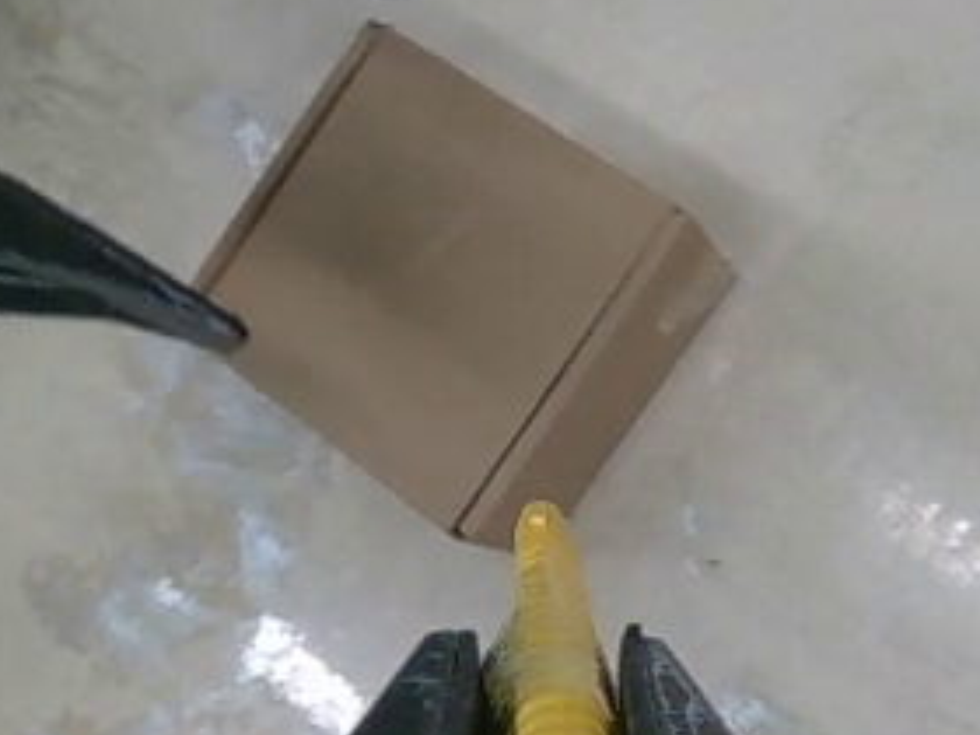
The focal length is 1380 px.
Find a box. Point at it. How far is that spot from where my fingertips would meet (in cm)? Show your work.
Where the fingertips would meet: pixel (550, 663), depth: about 14.9 cm
Box: pixel (460, 292), depth: about 36.2 cm
Forward = object depth - fingertip depth = 36.2 - 14.9 = 21.3 cm
Right of the fingertips: about -2.6 cm
Down from the fingertips: about -7.2 cm
Straight-line distance = sqrt(forward^2 + right^2 + down^2) = sqrt(21.3^2 + (-2.6)^2 + (-7.2)^2) = 22.6 cm
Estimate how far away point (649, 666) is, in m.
0.131
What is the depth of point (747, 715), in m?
0.387
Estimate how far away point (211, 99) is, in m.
0.465
